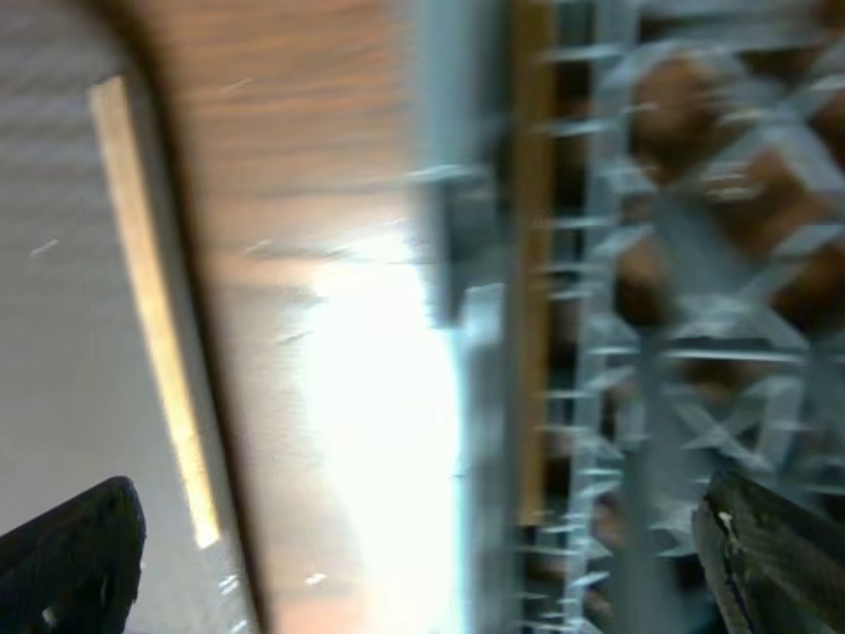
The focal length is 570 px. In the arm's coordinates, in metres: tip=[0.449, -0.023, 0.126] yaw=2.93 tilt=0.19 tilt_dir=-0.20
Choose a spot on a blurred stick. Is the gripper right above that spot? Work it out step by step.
Blurred stick: pixel (532, 302)
Where the gripper would land: (482, 259)
Gap right in the picture ~ 0.020 m
Gap up in the picture ~ -0.008 m
Picture right, in the arm's axes = (cos(yaw), sin(yaw)) = (cos(2.93), sin(2.93)) = (-0.978, 0.210)
Picture up, in the arm's axes = (-sin(yaw), cos(yaw)) = (-0.210, -0.978)
Move = gap right * picture right + gap up * picture up = 0.020 * (-0.978, 0.210) + (-0.008) * (-0.210, -0.978) = (-0.018, 0.012) m
New position = tip + move = (0.449, -0.023) + (-0.018, 0.012) = (0.431, -0.011) m
Distance to move = sqrt((-0.018)**2 + 0.012**2) = 0.022 m
Lined up (within 0.02 m)? 0.022 >= 0.02, so no
